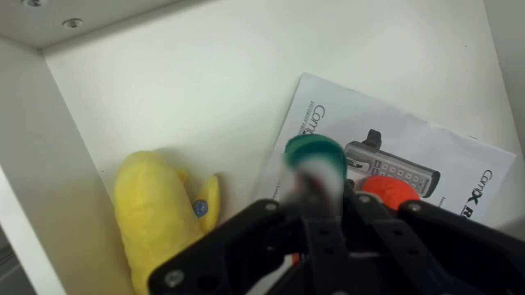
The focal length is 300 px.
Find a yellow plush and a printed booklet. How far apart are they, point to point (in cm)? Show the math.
Yellow plush: at (151, 204), depth ≈ 19.3 cm
Printed booklet: at (464, 160), depth ≈ 27.2 cm
Difference across the image ≈ 25.4 cm
Depth difference = 27.2 − 19.3 = 7.9 cm
Total distance = √(difference across the image² + depth difference²) = √(25.4² + 7.9²) = 26.6 cm
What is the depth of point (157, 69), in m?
0.239
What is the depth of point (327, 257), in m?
0.086
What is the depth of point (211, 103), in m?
0.247
